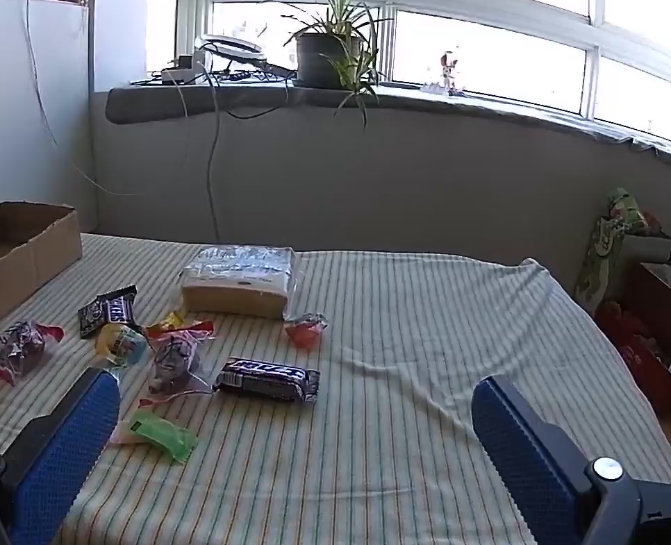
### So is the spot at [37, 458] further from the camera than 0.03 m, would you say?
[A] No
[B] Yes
B

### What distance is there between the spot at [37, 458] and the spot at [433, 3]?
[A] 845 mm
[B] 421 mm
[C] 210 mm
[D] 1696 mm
D

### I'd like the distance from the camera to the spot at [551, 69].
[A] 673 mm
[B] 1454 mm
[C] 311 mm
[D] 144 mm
B

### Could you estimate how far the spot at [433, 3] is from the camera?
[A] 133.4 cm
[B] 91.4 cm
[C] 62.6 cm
A

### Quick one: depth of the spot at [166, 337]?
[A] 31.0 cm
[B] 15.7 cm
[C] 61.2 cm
A

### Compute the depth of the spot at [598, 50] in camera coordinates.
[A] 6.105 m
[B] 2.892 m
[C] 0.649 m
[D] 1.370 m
D

